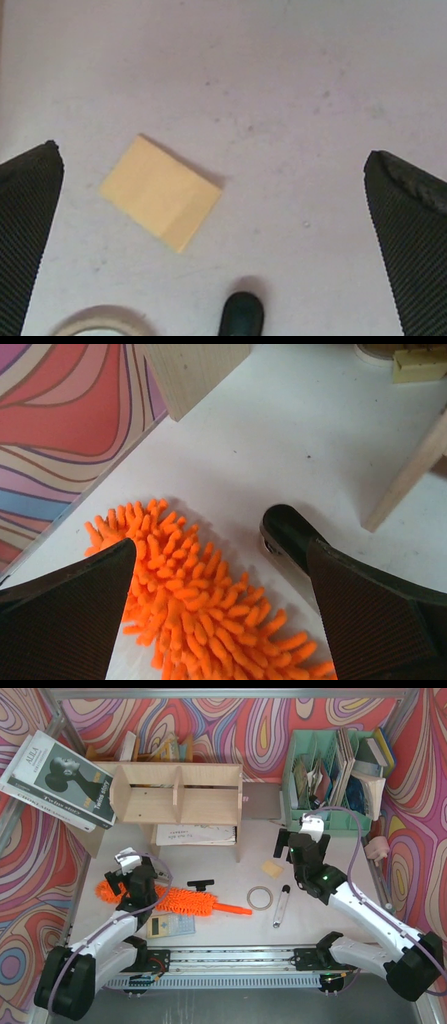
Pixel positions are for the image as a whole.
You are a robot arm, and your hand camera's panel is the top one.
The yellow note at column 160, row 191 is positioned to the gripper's left.
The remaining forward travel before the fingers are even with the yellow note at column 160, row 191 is 90 mm.
